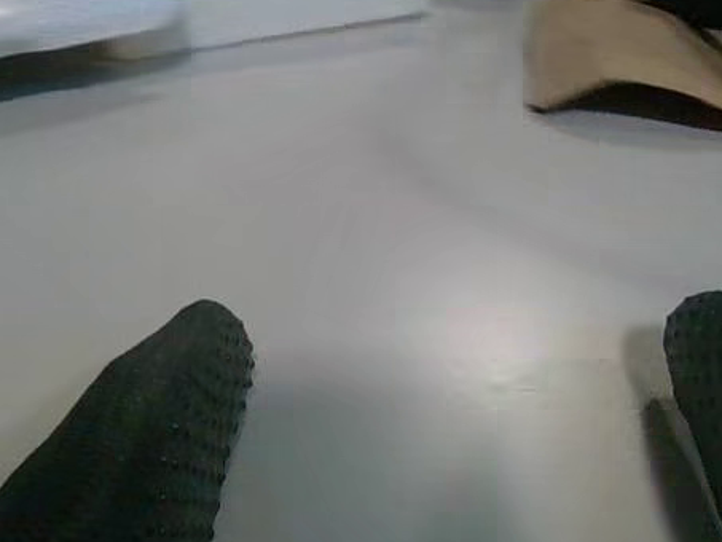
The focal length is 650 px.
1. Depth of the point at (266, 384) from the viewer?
I'd say 107mm.
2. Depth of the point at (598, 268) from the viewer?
I'd say 126mm.
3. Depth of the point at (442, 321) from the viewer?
I'd say 117mm.
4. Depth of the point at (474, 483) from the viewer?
I'd say 94mm.
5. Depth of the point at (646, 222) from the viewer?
I'd say 136mm.
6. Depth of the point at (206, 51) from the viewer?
I'd say 189mm.
